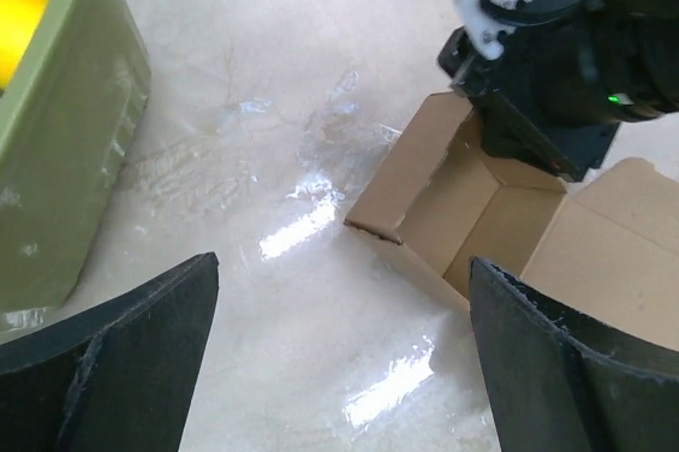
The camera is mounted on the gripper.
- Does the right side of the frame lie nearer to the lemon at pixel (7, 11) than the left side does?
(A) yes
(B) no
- (B) no
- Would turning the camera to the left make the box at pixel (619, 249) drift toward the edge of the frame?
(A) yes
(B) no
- (A) yes
